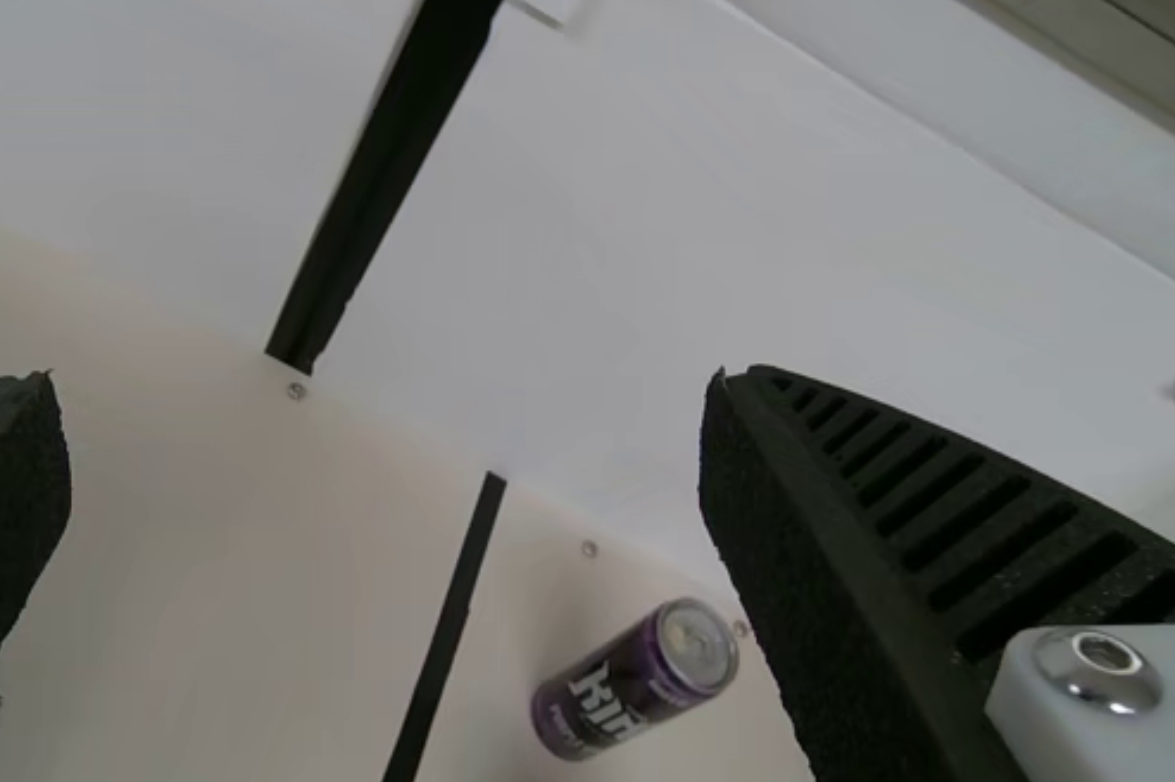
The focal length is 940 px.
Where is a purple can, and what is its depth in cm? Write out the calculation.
Location: (674, 659)
Edge pixels: (613, 640), (654, 722)
Size in pixels = √((654 − 613)² + (722 − 640)²) = 92 px
Real size ≈ 5.1 cm
Distance from the camera = focal length × real size / size in pixels = 940 × 5.1 / 92 = 52.1 cm
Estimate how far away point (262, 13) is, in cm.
51.5
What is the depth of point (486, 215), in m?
0.566
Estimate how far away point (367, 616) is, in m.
0.620
